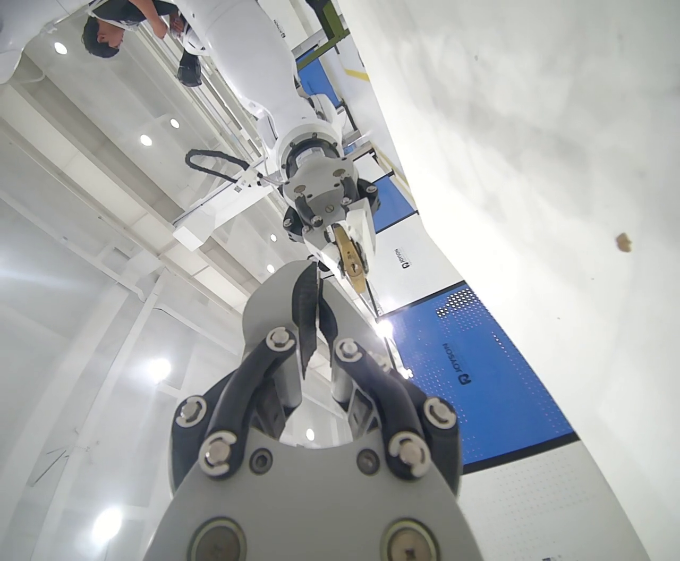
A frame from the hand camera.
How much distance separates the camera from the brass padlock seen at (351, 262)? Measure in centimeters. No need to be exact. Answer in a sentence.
The estimated depth of the brass padlock seen at (351, 262) from the camera is 22 cm.
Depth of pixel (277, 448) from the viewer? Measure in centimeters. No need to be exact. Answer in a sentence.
Seen from the camera, pixel (277, 448) lies at a depth of 6 cm.
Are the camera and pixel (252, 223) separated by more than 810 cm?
No
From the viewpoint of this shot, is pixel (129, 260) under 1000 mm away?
No
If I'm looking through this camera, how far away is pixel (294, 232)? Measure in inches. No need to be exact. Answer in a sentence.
The camera is separated from pixel (294, 232) by 11 in.
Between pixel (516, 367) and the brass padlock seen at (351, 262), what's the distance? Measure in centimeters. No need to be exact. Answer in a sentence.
The brass padlock seen at (351, 262) lies at a distance from pixel (516, 367) of about 236 cm.
